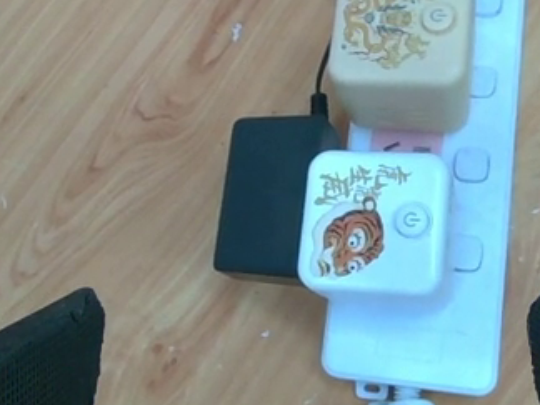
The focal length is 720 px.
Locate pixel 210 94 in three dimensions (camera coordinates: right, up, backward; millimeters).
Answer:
(-32, 60, -407)

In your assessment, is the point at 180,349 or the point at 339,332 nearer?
the point at 339,332

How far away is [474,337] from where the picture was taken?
1.018 feet

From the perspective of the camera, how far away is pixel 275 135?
32.1 centimetres

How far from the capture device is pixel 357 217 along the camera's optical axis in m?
0.276

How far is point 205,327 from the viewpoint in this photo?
14.77 inches

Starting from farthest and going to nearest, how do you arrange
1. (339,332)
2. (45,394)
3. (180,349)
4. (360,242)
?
(180,349), (339,332), (360,242), (45,394)

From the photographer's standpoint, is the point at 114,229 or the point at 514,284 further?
the point at 114,229

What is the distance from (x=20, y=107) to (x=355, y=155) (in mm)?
241

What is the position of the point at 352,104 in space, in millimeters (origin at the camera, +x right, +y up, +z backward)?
(36, 42, -309)

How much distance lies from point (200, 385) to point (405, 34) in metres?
0.201

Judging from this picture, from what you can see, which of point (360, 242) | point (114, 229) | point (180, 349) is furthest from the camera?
point (114, 229)

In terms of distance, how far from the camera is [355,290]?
272 millimetres

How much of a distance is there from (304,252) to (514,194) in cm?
13.1

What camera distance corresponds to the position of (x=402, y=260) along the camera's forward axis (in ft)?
0.878

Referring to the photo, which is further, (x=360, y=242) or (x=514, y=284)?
(x=514, y=284)

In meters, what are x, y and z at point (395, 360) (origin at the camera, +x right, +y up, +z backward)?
(0.056, -0.070, -0.316)

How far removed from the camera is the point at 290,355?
0.360m

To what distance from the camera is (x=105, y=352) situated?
0.386 m

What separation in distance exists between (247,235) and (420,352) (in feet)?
0.303

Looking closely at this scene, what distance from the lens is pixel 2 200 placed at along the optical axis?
0.425 meters

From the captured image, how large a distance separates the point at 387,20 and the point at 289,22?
121 millimetres

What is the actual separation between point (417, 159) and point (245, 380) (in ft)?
0.506
